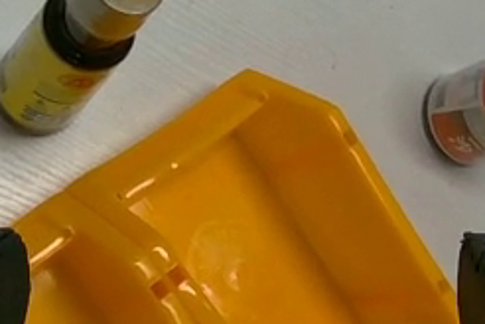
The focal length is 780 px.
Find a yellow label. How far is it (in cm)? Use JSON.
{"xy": [38, 89], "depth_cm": 32.4}
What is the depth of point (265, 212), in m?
0.434
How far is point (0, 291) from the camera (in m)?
0.134
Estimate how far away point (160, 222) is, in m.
0.403
